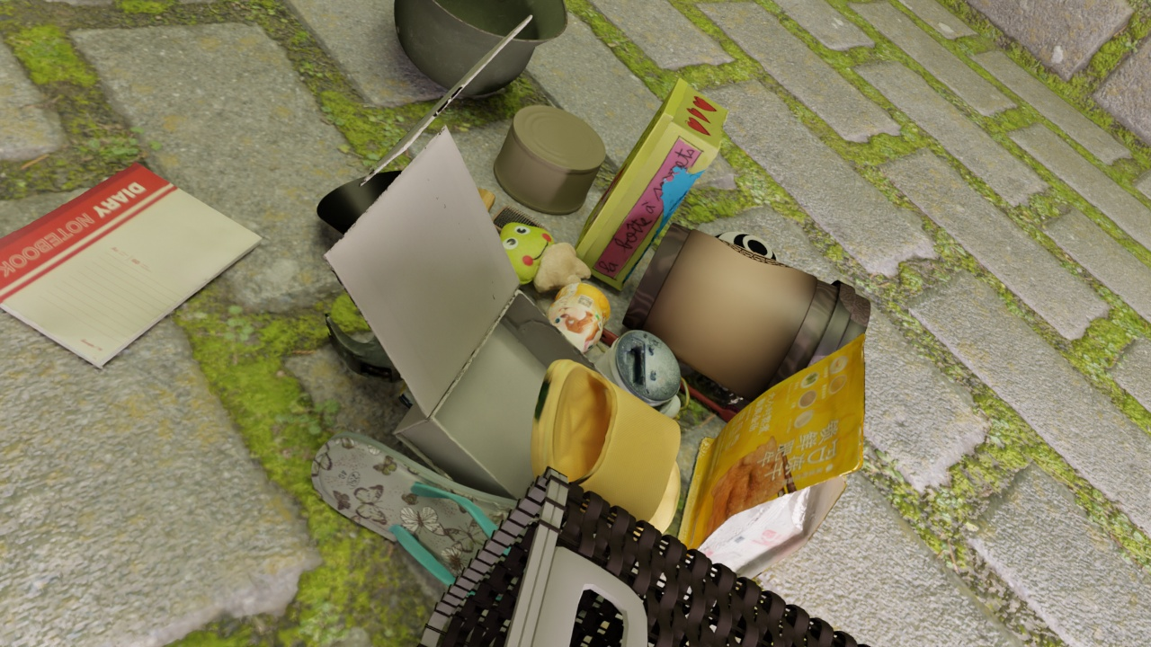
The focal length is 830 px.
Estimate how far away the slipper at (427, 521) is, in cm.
64.3
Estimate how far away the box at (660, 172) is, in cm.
94.8
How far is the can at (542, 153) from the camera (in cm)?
104.7
